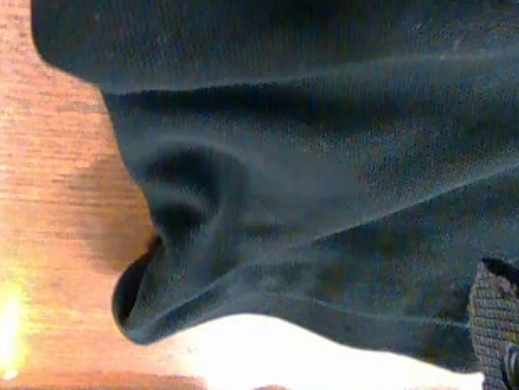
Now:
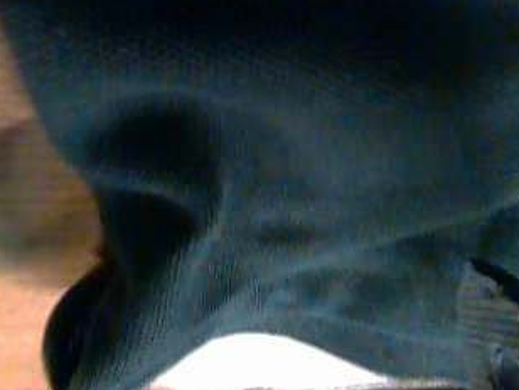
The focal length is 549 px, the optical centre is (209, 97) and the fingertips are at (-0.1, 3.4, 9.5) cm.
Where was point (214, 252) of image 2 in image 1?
[218, 237]
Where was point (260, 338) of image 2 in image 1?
[260, 321]
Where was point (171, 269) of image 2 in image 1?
[189, 240]
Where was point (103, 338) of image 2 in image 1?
[150, 283]
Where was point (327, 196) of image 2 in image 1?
[286, 205]
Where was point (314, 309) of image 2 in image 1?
[293, 292]
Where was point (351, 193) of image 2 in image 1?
[300, 203]
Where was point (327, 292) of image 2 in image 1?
[300, 279]
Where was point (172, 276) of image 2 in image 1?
[191, 244]
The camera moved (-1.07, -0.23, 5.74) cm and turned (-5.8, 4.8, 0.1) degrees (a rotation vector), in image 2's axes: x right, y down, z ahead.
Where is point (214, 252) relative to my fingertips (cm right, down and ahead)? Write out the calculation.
Same point in image 1: (218, 237)
Lens distortion: small
Without the rotation = (218, 237) rotated by (5.8, -4.8, -0.1) degrees = (172, 179)
Disparity in y = 179 − 252 = -73 px
Pixels from centre = 179 − 97 = 82 px
Depth = (focal length × move down − pixels from centre × move ahead) ÷ disparity = (549 × (-0.23) − 82 × 5.74) ÷ (-73) = (-126.27 − 470.68) ÷ (-73) = -596.95 ÷ (-73) = 8.2 cm
Right of the camera = (x − centre x) × depth ÷ focal length = (214 − 209) × 8.2 ÷ 549 = 0.1 cm
Down from the camera = (y − centre y) × depth ÷ focal length = (252 − 97) × 8.2 ÷ 549 = 2.3 cm
From the fingertips = (right, down, depth) − fingertips = (0.1, 2.3, 8.2) − (-0.1, 3.4, 9.5) = (0.2, -1.1, -1.3) cm
Between the fingers? maybe
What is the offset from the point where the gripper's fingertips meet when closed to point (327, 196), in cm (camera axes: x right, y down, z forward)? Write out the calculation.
Same point in image 1: (286, 205)
Lens distortion: small
Without the rotation = (286, 205) rotated by (5.8, -4.8, -0.1) degrees = (239, 147)
Disparity in x = 239 − 327 = -88 px
Pixels from centre = 239 − 209 = 30 px
Depth = (focal length × move right − pixels from centre × move ahead) ÷ disparity = (549 × (-1.07) − 30 × 5.74) ÷ (-88) = (-587.43 − 172.2) ÷ (-88) = -759.63 ÷ (-88) = 8.6 cm
Right of the camera = (x − centre x) × depth ÷ focal length = (327 − 209) × 8.6 ÷ 549 = 1.8 cm
Down from the camera = (y − centre y) × depth ÷ focal length = (196 − 97) × 8.6 ÷ 549 = 1.6 cm
From the fingertips = (right, down, depth) − fingertips = (1.8, 1.6, 8.6) − (-0.1, 3.4, 9.5) = (1.9, -1.8, -0.9) cm
Between the fingers? no
